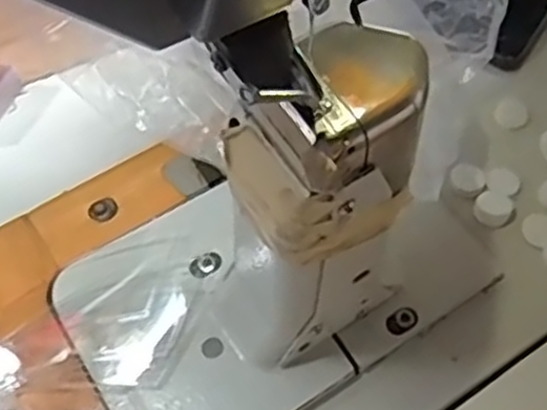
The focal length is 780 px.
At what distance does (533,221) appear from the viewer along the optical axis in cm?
43.9

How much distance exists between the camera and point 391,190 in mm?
306

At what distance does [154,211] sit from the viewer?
456 millimetres

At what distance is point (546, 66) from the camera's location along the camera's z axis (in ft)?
1.769

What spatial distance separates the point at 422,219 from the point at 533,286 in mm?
71

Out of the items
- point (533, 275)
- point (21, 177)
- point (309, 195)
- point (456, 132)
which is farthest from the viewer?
point (21, 177)

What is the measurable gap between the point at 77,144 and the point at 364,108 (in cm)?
30.2

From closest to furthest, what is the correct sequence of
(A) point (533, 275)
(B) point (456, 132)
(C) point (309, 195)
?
(C) point (309, 195) → (B) point (456, 132) → (A) point (533, 275)

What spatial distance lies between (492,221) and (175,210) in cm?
18.2

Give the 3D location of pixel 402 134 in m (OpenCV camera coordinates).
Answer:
(0.047, -0.026, 0.280)

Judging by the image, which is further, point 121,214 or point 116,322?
point 121,214

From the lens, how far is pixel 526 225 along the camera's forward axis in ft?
1.441

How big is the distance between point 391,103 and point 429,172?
12.1cm

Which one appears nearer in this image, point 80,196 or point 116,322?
point 116,322

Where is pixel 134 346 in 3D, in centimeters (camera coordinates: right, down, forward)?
(-7.0, 7.2, 40.7)

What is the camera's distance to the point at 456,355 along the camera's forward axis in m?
0.407

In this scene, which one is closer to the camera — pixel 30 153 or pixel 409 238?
pixel 409 238

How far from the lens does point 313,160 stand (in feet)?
0.875

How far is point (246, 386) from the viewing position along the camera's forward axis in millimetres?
392

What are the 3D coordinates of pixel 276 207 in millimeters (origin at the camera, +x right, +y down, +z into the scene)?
(1, 1, 289)

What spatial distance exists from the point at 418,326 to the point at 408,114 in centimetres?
16.7

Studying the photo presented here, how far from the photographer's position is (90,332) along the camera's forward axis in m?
0.416

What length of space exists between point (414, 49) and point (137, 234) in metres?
0.221
